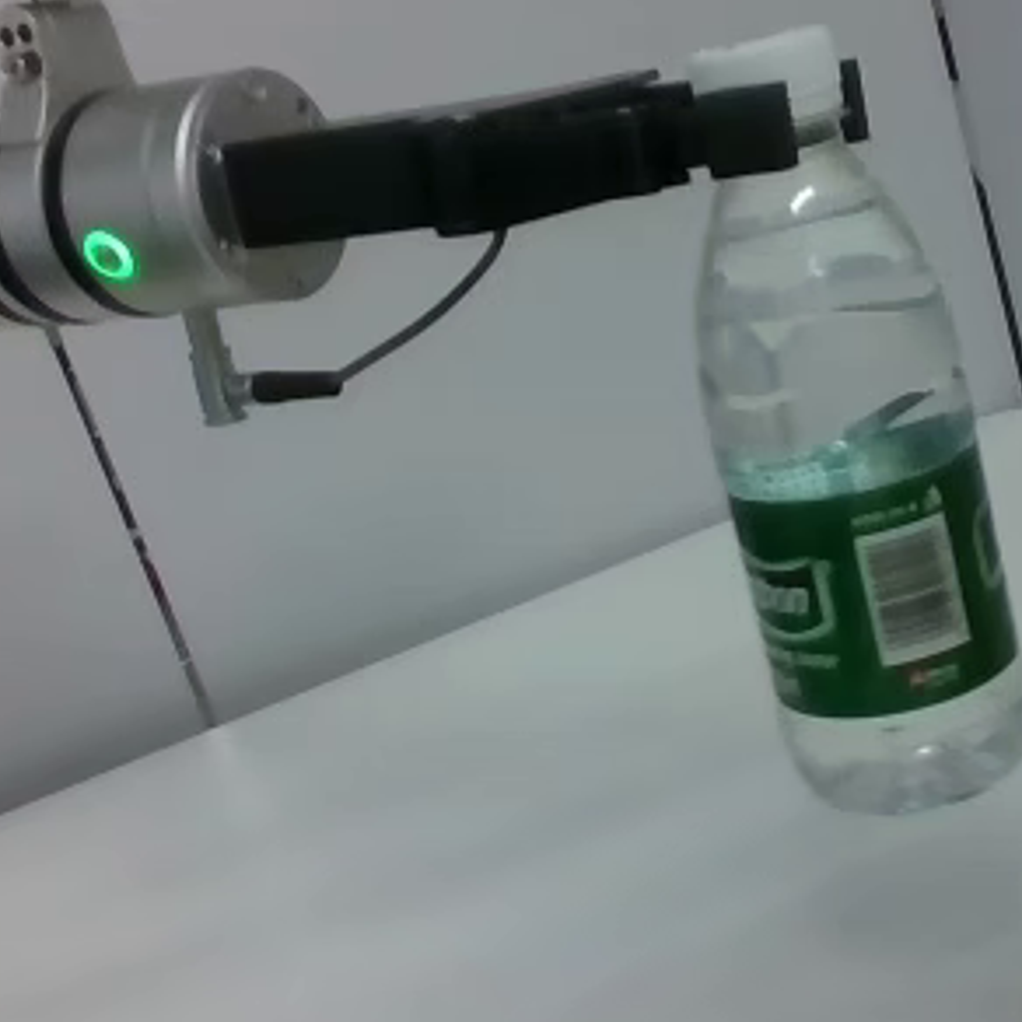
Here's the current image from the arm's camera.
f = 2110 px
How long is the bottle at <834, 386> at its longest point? 182 mm
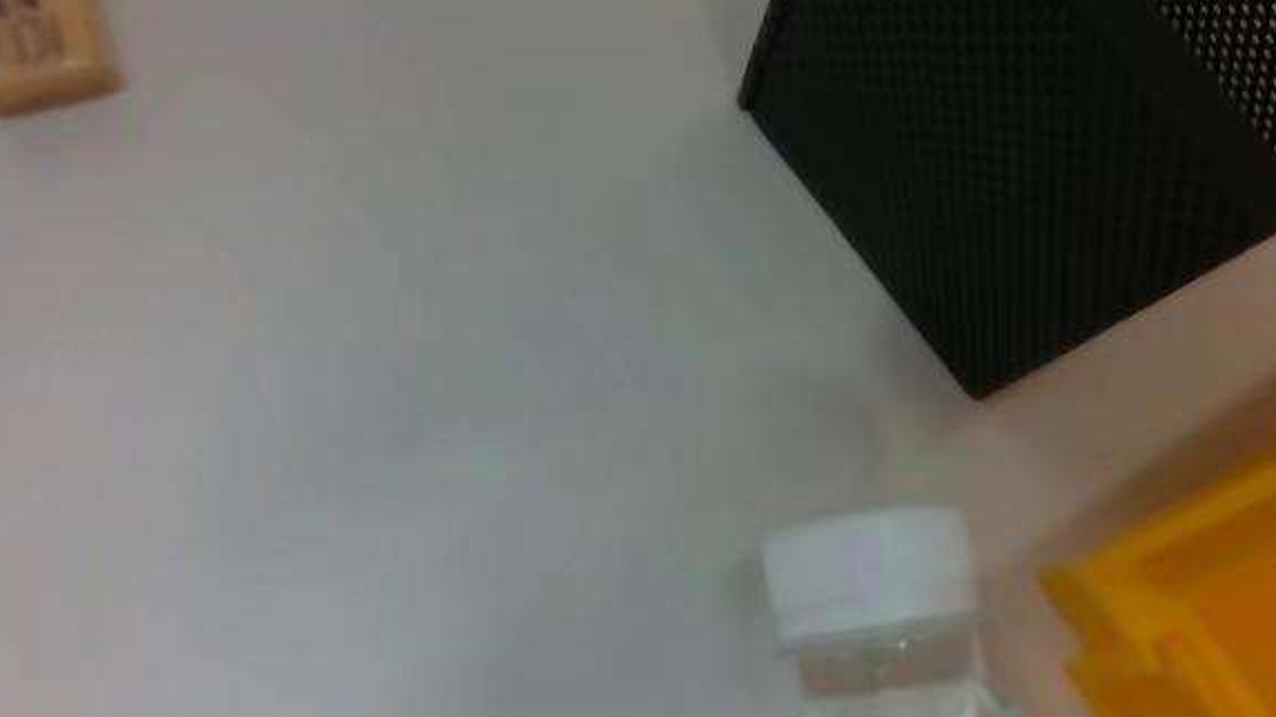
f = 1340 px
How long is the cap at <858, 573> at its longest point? 30 mm
